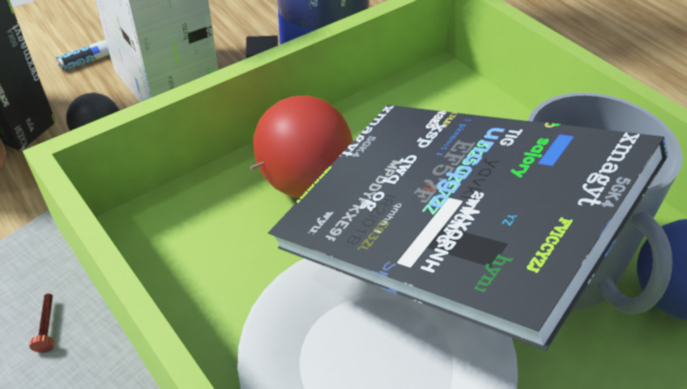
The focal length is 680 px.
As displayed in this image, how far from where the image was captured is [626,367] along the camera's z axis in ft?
1.408

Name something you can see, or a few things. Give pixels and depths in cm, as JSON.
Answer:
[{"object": "battery", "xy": [83, 55], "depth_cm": 63.1}, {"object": "bolt", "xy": [43, 336], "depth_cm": 42.4}, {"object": "book", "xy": [475, 213], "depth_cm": 35.4}]

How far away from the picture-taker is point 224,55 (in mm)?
655

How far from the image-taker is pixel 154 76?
0.549 meters

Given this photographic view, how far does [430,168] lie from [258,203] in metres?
0.169

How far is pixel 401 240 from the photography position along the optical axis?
36.3cm

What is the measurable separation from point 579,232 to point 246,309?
0.231 metres

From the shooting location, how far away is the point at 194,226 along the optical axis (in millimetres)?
501

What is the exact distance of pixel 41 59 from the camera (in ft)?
2.115

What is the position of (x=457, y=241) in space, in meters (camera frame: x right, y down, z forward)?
(0.058, 0.024, 0.345)

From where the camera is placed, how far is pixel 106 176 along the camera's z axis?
0.489 m

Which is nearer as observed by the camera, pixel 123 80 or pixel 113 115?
pixel 113 115

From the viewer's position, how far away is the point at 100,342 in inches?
17.21

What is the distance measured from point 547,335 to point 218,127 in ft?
1.053

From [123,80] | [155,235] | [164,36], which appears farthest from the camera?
[123,80]

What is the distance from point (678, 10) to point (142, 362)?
2.131 ft

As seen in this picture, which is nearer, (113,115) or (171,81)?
(113,115)

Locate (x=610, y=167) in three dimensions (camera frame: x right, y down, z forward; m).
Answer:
(0.134, -0.014, 0.338)
